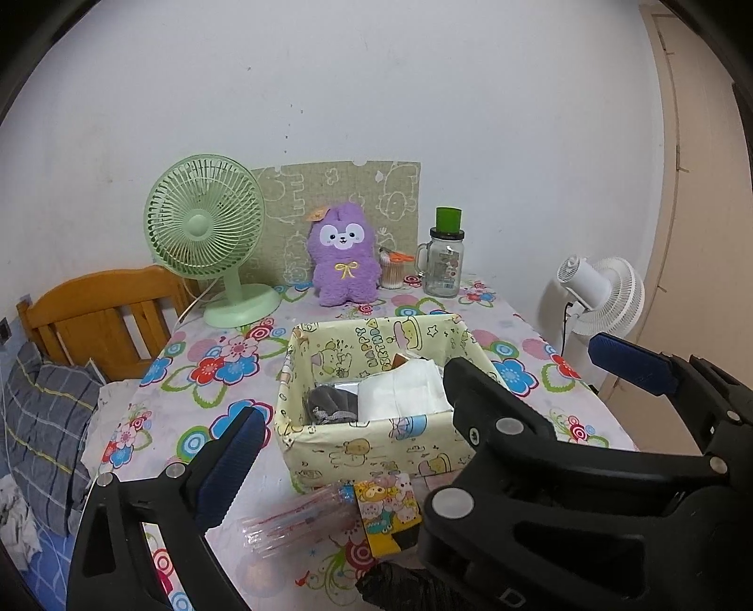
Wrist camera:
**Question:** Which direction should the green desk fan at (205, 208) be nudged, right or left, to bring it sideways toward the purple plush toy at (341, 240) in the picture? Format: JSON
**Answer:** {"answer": "right"}

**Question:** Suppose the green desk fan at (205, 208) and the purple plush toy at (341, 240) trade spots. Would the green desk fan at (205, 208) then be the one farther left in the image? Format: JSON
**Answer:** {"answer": "no"}

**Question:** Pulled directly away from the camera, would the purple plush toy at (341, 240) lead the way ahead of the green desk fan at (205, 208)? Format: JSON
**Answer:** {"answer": "yes"}

